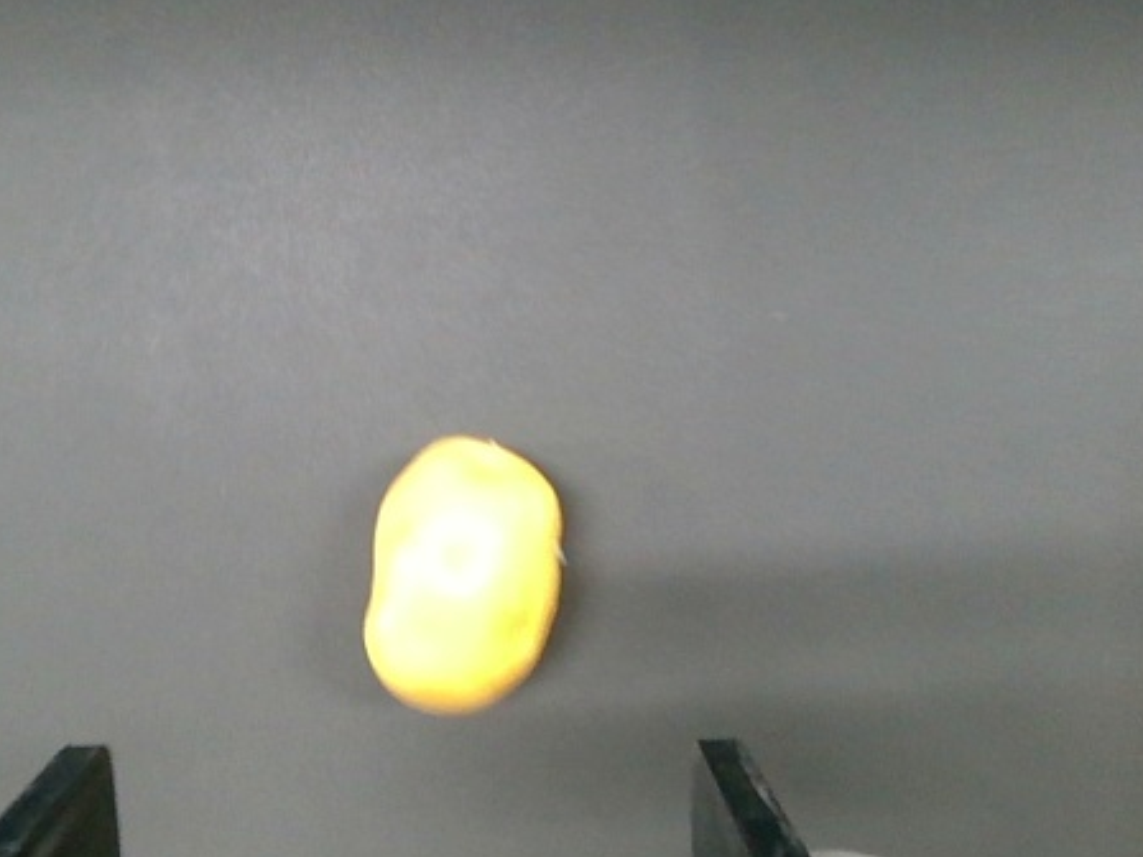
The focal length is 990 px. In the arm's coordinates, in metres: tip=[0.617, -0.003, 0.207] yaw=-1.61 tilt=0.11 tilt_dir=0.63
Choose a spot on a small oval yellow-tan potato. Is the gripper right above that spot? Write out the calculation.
Small oval yellow-tan potato: at (470, 524)
Spot straight below the gripper: (474, 620)
Offset right in the picture ≈ -0.001 m
Offset up in the picture ≈ 0.032 m
Picture right, in the arm's axes = (cos(yaw), sin(yaw)) = (cos(-1.61), sin(-1.61)) = (-0.039, -0.999)
Picture up, in the arm's axes = (-sin(yaw), cos(yaw)) = (0.999, -0.039)
Move = offset right × picture right + offset up × picture up = -0.001 × (-0.039, -0.999) + 0.032 × (0.999, -0.039) = (0.032, 0.000) m
Target = tip + move = (0.617, -0.003) + (0.032, 0.000) = (0.649, -0.003) m
Length of the move = √(0.032² + 0.000²) = 0.032 m
Lined up (within 0.02 m)? 0.032 ≥ 0.02, so no
